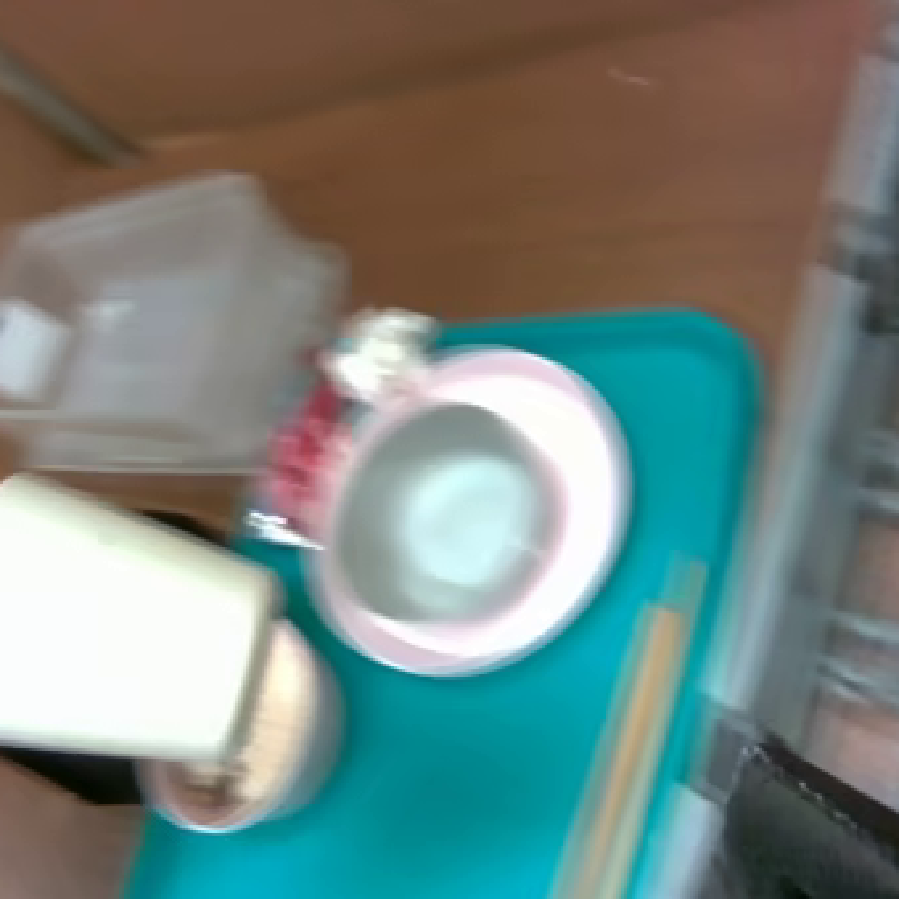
Q: Exercise: find the lateral displacement from the fingertips to the bowl @ column 442, row 514.
(A) right by 53 millimetres
(B) left by 53 millimetres
A: (A)
Q: How far off is the bowl @ column 442, row 514 from whoever took this picture?
(A) 715 millimetres
(B) 485 millimetres
A: (B)
